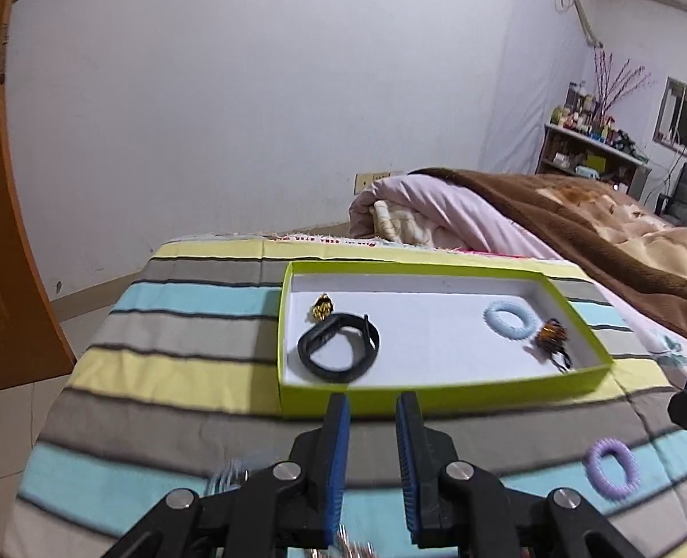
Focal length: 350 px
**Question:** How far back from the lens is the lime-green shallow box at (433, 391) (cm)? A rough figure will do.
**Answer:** 21 cm.

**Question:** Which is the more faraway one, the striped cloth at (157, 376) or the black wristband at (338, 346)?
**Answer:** The black wristband.

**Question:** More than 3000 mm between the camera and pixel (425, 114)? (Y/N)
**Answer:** N.

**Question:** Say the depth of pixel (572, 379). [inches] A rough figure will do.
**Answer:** 9 in.

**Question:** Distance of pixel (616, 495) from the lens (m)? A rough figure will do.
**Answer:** 0.16 m.

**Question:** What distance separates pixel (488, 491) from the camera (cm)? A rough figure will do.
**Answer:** 6 cm.

